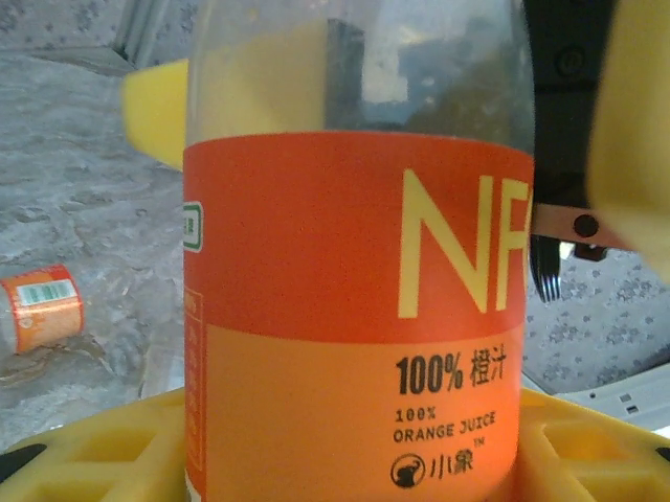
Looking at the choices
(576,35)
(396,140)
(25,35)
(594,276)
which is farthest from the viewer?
(594,276)

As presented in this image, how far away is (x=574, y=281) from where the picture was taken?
65.0 cm

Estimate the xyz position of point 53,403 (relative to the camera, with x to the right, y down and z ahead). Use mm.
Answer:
(-211, 112, 299)

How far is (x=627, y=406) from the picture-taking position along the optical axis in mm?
369

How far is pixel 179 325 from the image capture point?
0.400 m

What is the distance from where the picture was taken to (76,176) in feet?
1.457

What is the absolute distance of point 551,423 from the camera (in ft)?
0.228

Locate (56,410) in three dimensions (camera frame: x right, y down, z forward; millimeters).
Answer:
(-208, 116, 297)

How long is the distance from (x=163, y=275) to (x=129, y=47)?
48.2cm

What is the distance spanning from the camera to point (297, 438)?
0.050 metres

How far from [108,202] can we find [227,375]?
1.524 feet

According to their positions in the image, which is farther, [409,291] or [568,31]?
[568,31]

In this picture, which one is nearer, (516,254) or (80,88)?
(516,254)

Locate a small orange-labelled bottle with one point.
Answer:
(42, 309)

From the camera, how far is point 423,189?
0.159 feet

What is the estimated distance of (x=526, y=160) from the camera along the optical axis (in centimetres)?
5.7

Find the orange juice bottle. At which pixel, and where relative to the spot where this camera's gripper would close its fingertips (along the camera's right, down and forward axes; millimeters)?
(356,314), offset (1, -28, -44)

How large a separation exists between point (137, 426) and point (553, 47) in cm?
11.9
